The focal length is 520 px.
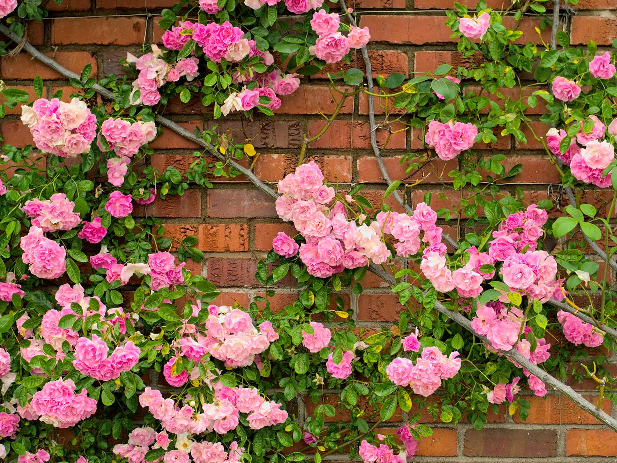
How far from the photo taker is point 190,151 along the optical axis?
143 centimetres

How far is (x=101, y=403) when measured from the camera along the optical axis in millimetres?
1425

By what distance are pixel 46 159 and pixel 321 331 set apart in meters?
0.87

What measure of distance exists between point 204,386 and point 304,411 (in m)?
0.29

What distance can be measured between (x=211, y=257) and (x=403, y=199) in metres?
0.55

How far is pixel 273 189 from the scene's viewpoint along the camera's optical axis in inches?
55.8

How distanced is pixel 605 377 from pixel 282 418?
2.77 ft

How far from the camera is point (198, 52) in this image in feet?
4.54

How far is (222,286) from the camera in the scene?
144 cm

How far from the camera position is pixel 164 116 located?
4.67ft

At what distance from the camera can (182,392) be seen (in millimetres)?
1327

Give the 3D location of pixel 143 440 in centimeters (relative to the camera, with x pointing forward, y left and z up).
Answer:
(138, 43, -55)

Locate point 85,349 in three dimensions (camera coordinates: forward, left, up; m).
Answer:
(1.21, 0.52, -0.27)

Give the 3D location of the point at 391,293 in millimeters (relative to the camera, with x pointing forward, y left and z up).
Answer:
(1432, -226, -169)

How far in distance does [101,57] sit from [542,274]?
1258 mm

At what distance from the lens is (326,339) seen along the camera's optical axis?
1.35 m

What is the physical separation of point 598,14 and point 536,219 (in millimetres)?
585

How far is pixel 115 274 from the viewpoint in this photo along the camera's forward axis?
137 cm
